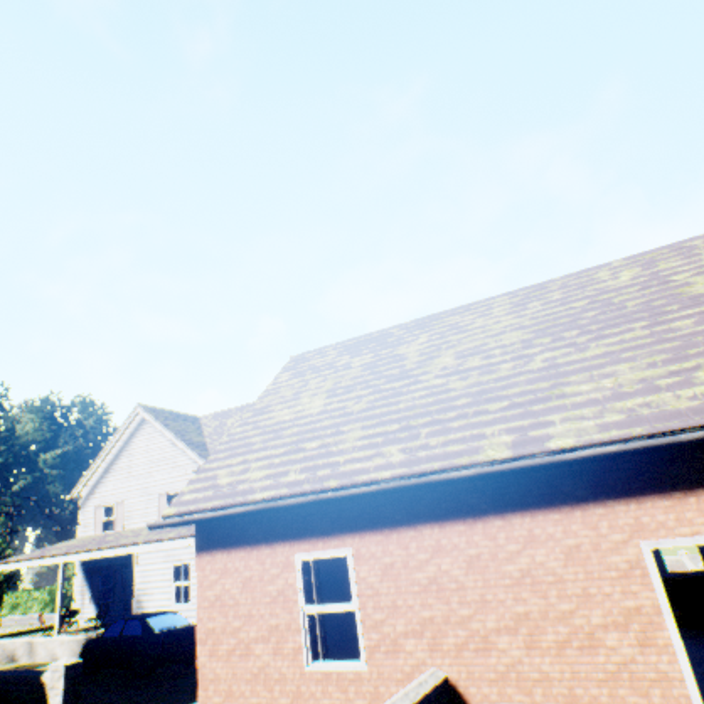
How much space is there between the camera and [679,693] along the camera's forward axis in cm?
672

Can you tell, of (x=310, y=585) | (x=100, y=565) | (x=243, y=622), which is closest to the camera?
(x=243, y=622)

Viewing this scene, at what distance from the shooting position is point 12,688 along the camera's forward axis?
11017mm

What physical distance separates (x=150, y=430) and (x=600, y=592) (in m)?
28.4

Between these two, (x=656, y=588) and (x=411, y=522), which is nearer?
(x=656, y=588)

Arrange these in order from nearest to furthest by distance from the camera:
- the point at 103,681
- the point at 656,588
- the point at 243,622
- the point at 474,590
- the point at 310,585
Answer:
the point at 656,588 → the point at 474,590 → the point at 243,622 → the point at 310,585 → the point at 103,681

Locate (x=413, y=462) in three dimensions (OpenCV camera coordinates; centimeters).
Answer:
(89, 164, 852)

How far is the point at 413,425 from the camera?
9.56m

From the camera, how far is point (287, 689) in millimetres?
8634

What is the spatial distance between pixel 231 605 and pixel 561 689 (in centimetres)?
504

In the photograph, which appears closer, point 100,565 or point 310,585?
point 310,585

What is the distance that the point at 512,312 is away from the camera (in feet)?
41.0

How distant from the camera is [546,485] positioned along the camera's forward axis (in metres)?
7.73

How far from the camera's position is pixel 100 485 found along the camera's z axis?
32019 millimetres

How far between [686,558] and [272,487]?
23.8 m

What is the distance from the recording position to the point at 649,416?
24.3 ft

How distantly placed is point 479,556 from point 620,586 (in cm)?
168

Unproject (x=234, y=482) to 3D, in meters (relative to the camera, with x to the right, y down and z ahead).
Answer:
(-2.22, 2.41, 10.19)

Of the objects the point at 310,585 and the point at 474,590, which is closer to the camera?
the point at 474,590

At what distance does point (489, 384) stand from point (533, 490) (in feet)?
7.96

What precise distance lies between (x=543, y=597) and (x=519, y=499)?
118 cm

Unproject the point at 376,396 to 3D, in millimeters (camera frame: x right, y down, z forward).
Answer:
(449, 876, 11230)

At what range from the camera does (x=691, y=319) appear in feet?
30.2
